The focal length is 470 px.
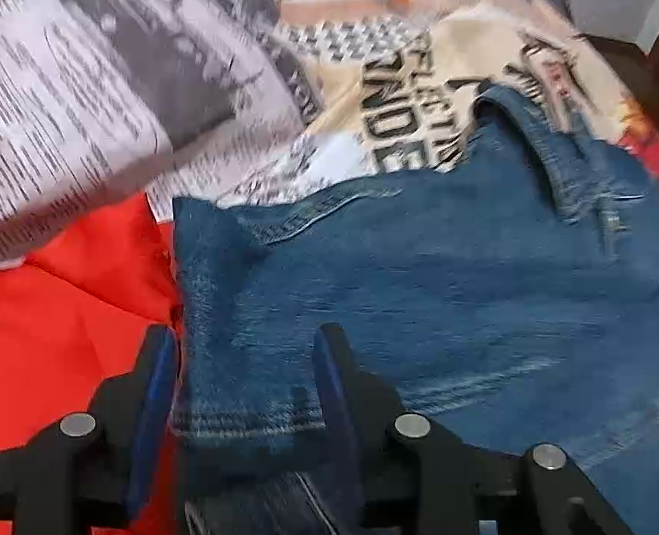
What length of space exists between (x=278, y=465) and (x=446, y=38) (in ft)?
1.184

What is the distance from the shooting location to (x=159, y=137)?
11.11 inches

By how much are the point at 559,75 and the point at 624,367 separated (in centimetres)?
28.8

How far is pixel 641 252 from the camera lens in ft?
0.825

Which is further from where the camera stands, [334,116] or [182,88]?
[334,116]

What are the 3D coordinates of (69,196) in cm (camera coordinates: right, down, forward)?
(-15.9, -4.2, 25.2)

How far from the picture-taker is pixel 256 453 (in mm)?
166

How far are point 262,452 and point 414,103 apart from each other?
0.281 metres

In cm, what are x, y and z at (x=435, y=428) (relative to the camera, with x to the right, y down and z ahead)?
(2.0, 3.0, 8.1)

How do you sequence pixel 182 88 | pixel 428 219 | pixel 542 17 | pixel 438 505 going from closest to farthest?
pixel 438 505, pixel 428 219, pixel 182 88, pixel 542 17

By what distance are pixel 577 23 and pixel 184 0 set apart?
170.4 cm

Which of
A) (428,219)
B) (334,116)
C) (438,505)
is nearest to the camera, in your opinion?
(438,505)

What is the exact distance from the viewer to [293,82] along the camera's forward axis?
349mm

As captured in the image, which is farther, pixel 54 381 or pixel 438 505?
pixel 54 381

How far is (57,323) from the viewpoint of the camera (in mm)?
189

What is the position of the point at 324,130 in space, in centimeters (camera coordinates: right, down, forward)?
(-0.2, -10.3, 33.9)

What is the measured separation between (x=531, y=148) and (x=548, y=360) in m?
0.129

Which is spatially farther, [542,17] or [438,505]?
[542,17]

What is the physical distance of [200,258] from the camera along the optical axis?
19.9 centimetres

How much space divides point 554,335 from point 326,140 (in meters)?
0.211

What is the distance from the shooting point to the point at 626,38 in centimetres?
155.3

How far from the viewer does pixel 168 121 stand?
0.286 metres

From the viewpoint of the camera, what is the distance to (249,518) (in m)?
0.153
